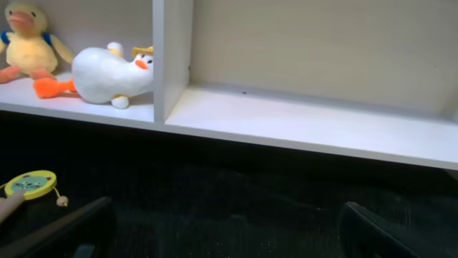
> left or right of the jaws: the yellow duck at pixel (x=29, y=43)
left
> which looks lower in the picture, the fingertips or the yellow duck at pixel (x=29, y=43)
the fingertips
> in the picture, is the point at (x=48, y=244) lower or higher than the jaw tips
lower
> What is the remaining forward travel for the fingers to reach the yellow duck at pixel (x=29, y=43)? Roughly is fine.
312 mm
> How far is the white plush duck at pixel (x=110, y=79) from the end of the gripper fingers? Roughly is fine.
278 mm
